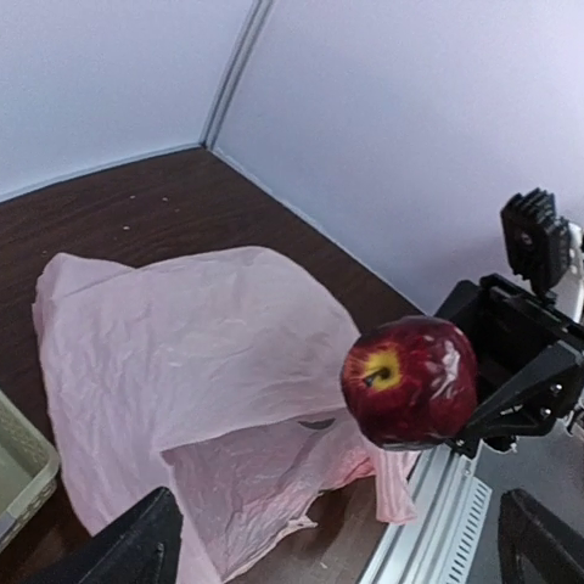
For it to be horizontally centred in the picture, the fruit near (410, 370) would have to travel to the left.
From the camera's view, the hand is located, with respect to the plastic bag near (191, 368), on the right.
